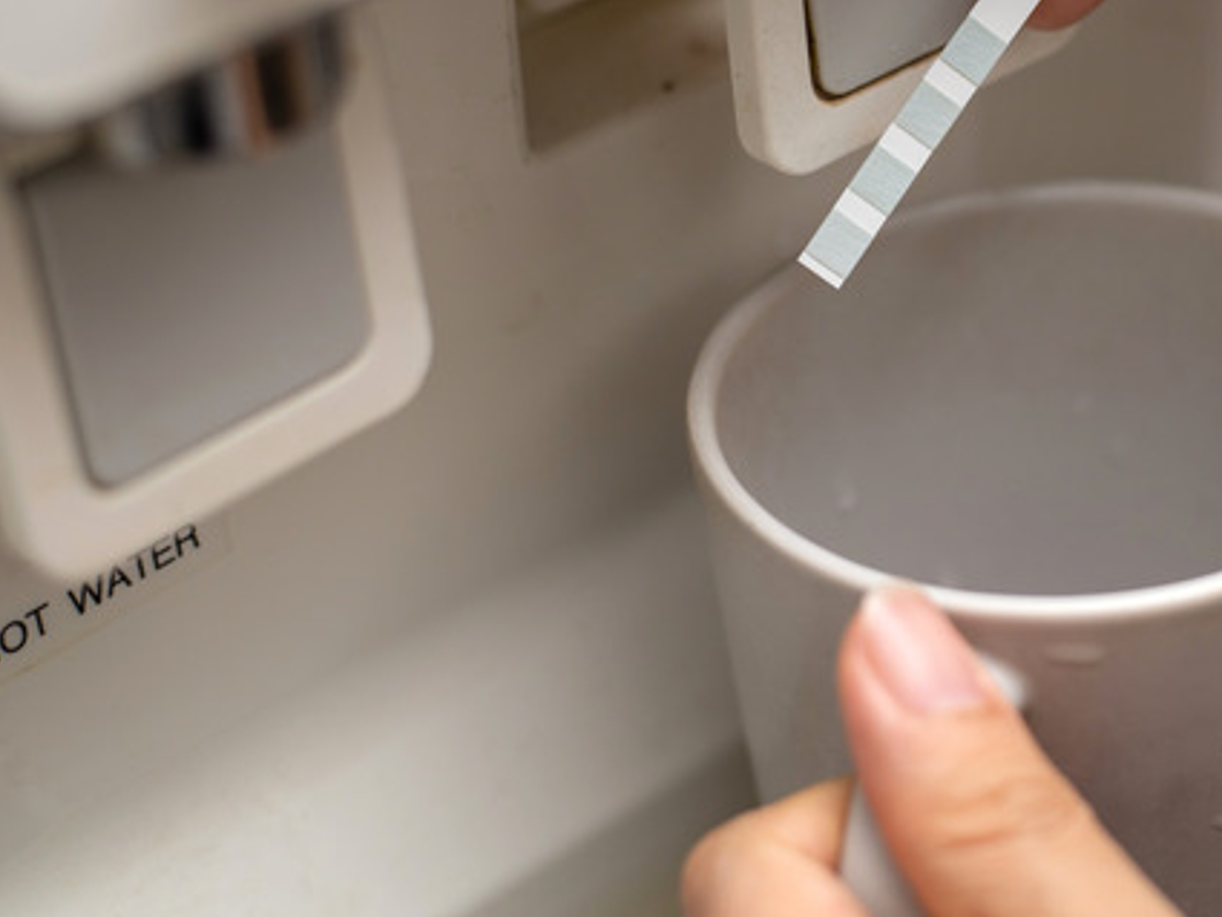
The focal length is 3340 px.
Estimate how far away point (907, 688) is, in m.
0.421
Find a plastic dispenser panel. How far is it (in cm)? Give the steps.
Pixel: (194, 294)
Edge pixels: (64, 375), (343, 199)
Span in the image = √((343 - 64)² + (375 - 199)²) = 330 px
Real span ≈ 3.8 cm
Distance = focal length · real span / span in the image = 3340 · 3.8 / 330 = 38.5 cm
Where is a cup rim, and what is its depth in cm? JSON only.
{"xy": [1131, 596], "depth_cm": 42.8}
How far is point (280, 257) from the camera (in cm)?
38.7
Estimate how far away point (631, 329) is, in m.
0.504
